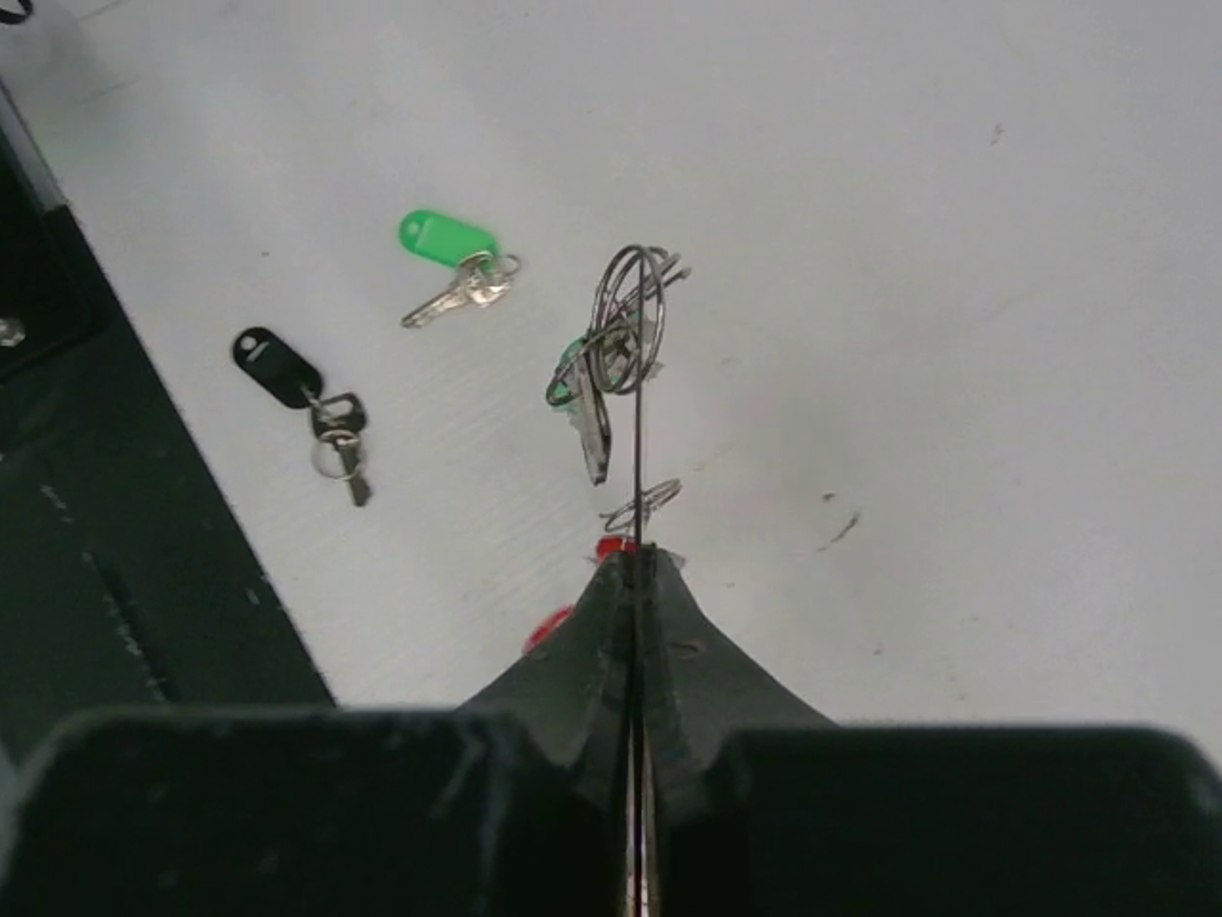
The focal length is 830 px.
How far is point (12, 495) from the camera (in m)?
0.364
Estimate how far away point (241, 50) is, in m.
0.401
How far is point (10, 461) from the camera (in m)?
0.366
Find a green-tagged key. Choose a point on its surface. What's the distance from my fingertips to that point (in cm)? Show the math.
Where the fingertips would meet: at (638, 564), depth ≈ 14.9 cm
Green-tagged key: at (443, 239), depth ≈ 38.6 cm
Ahead = object depth - fingertip depth = 38.6 - 14.9 = 23.7 cm
Right of the fingertips ≈ -9.3 cm
Down from the fingertips ≈ -12.4 cm
Straight-line distance = √(ahead² + right² + down²) = √(23.7² + (-9.3)² + (-12.4)²) = 28.3 cm
